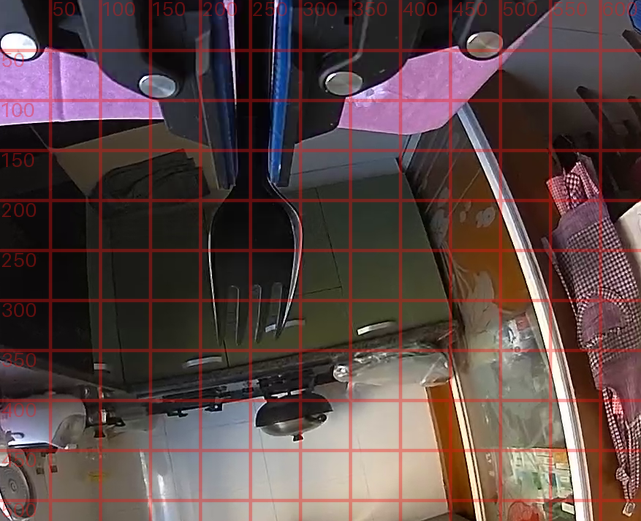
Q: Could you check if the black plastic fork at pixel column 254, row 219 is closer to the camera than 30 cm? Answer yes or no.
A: yes
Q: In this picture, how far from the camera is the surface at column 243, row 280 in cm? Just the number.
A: 12.6
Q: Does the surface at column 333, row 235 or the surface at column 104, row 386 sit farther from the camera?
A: surface at column 333, row 235
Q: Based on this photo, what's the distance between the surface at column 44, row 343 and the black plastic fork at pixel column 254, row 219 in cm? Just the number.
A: 110.4
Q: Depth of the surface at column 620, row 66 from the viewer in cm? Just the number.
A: 155.7
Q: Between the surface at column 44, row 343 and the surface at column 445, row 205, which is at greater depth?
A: surface at column 445, row 205
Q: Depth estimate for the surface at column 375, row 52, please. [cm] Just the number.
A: 7.3
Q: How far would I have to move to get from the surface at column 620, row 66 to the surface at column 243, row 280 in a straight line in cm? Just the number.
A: 218.0
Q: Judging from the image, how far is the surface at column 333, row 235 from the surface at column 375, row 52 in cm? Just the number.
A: 171.8
